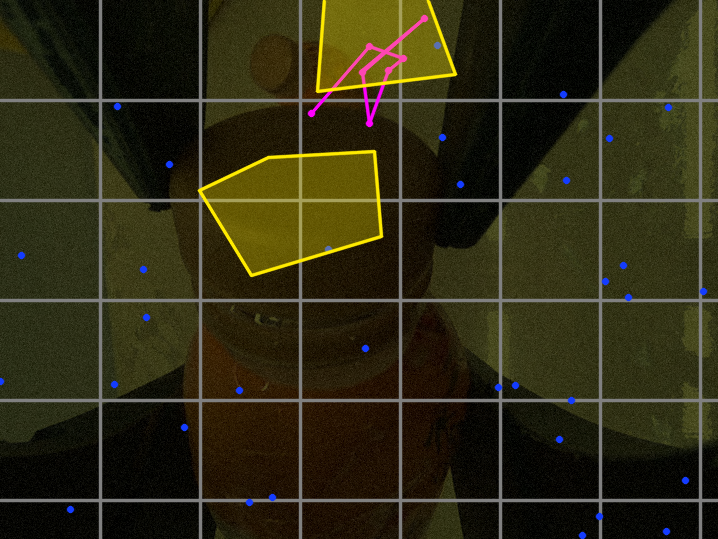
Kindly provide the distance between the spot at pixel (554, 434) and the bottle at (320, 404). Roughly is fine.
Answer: Close to 40 mm.
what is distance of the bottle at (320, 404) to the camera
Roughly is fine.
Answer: Close to 75 mm.
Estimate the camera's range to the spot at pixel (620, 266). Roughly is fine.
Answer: Maybe 335 mm.
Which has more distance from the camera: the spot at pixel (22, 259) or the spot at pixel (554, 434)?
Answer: The spot at pixel (22, 259) is the farther one.
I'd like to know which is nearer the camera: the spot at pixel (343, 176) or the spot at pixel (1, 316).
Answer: The spot at pixel (343, 176) is closer.
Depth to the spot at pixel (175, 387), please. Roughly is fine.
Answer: I'd estimate 96 mm.
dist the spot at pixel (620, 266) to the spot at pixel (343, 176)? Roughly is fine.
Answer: Straight line: 340 mm.
